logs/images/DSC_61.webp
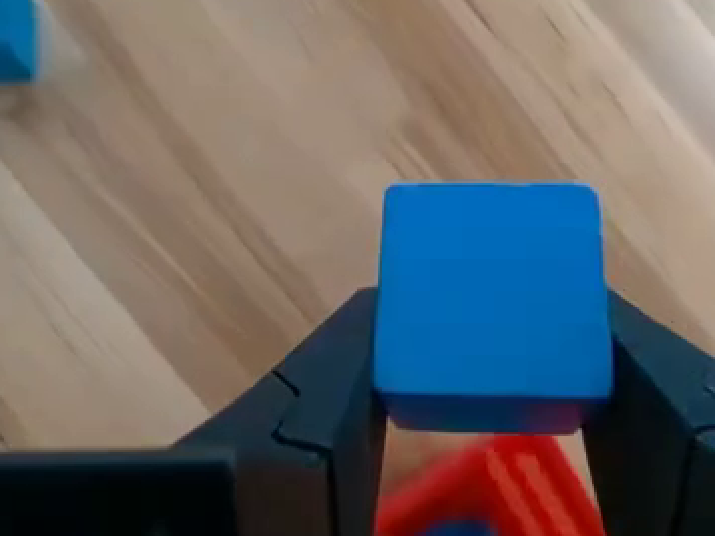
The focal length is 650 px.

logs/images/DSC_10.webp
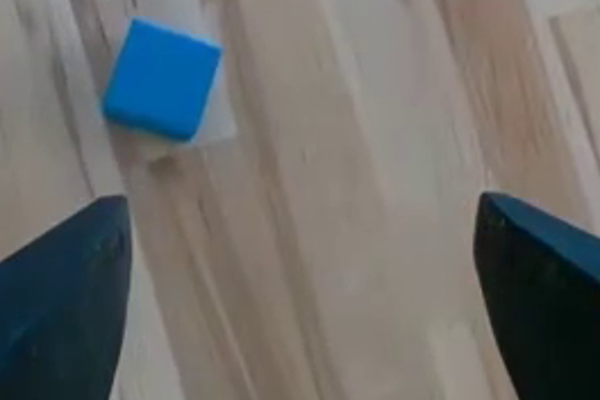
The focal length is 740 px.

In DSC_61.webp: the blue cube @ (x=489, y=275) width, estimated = 2.9 cm
